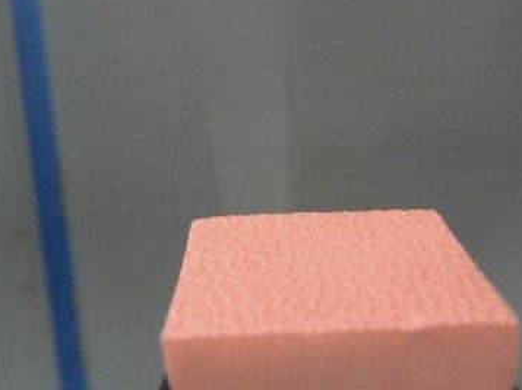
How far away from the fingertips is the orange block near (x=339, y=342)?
Approx. 0.042 meters.
